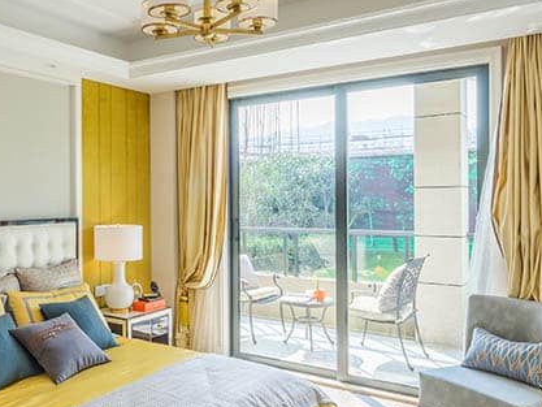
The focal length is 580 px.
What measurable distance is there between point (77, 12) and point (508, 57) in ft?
9.24

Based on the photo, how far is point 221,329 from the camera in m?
5.10

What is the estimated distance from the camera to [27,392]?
8.65 feet

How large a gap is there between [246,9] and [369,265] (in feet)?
8.43

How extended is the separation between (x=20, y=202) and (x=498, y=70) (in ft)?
10.9

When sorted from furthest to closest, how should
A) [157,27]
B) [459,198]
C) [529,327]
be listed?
[459,198] > [529,327] > [157,27]

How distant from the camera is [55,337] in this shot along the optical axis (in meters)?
3.00

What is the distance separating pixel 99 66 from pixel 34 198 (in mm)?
1094

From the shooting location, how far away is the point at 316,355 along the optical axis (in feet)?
16.2

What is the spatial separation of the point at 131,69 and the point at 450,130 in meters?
2.40

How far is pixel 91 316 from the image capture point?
11.4 ft

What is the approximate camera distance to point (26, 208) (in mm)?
3983

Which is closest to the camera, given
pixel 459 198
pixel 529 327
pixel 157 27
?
pixel 157 27

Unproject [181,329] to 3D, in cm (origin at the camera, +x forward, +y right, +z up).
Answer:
(516, -82, -116)

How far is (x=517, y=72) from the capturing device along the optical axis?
13.1 feet

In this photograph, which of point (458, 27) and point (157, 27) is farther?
point (458, 27)

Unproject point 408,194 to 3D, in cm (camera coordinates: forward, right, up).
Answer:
(450, 97, 5)

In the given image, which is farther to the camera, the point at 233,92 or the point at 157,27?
the point at 233,92

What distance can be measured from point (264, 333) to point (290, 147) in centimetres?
165

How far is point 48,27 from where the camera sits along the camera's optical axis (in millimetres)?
3968

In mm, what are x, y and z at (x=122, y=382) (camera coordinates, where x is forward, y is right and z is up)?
(2822, -757, -922)

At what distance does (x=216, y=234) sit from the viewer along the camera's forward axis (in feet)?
16.6
